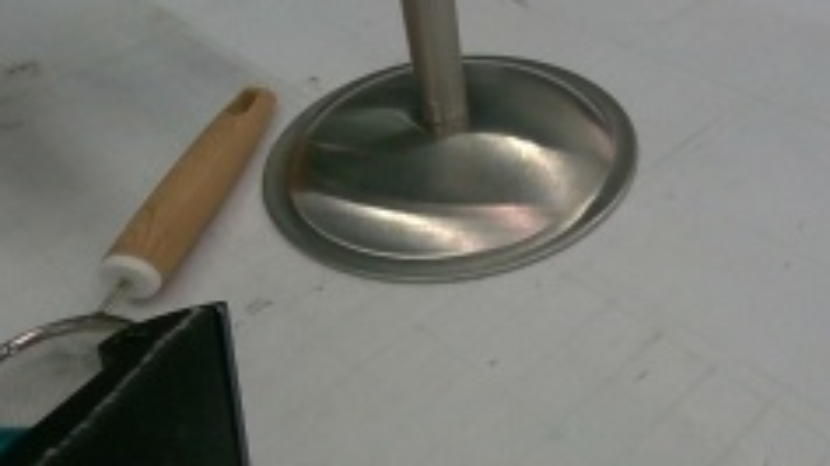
A grasp on the handle located at (159, 236) requires a jaw opening of about 0.02 meters.
